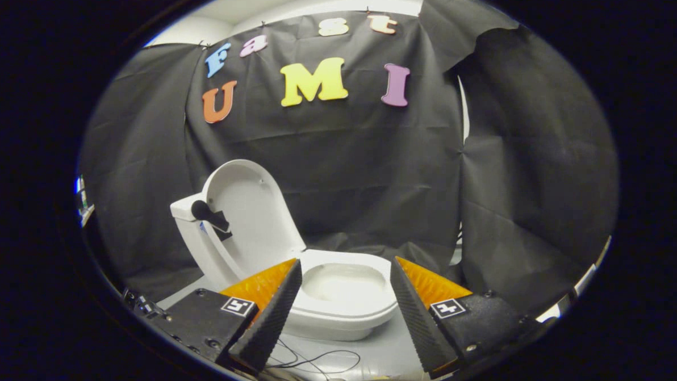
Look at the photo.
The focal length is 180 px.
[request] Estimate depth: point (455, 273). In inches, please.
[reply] 33.7 in
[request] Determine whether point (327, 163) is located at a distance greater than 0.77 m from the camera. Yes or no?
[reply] Yes
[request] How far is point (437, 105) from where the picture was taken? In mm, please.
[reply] 803 mm
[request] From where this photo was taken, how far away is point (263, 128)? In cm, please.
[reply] 103.9 cm
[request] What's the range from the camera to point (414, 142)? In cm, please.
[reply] 97.7 cm
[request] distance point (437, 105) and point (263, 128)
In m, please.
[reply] 1.061 m
